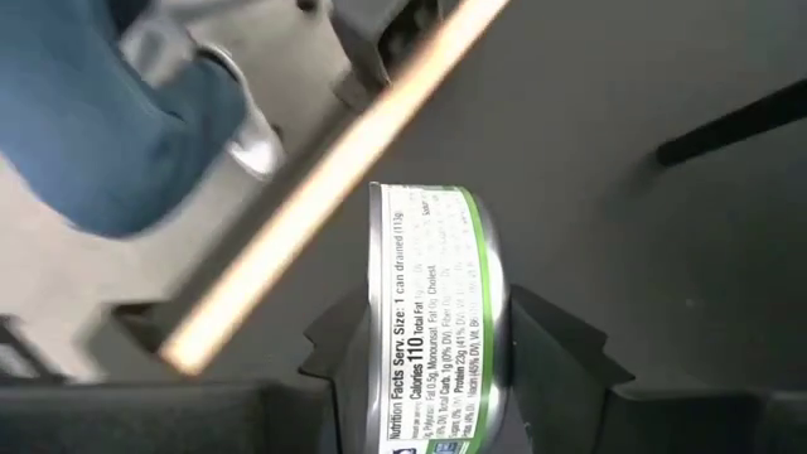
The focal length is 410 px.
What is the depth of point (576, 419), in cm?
6.7
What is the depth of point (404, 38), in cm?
19.6
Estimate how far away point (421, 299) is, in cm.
8.7
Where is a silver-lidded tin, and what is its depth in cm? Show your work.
Pixel: (438, 384)
Opposite edges: (371, 318), (507, 321)
Size in the image = √((507 − 371)² + (321 − 318)²) = 136 px
Physical size ≈ 3.0 cm
Depth = focal length × physical size ÷ size in the image = 410 × 3.0 ÷ 136 = 9.0 cm
